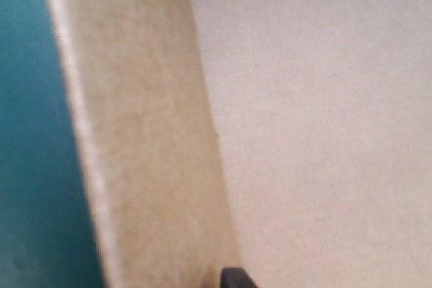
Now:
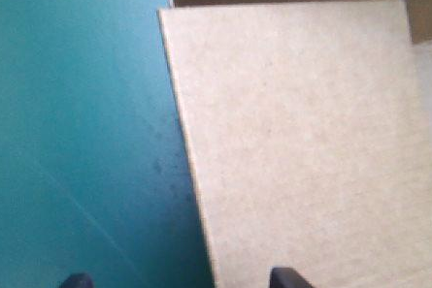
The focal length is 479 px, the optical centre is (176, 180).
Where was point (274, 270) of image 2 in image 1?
on the gripper
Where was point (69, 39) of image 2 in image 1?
out of view
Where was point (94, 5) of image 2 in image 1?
out of view
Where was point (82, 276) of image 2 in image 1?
on the gripper
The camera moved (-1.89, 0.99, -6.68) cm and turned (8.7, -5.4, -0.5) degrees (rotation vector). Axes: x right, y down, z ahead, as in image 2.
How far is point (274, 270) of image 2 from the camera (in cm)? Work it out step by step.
In image 1: it moves with the camera, so can't triangulate
Estimated depth: about 11.5 cm
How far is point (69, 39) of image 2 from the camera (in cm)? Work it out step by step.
In image 1: out of view, so can't triangulate
Estimated depth: about 26.3 cm
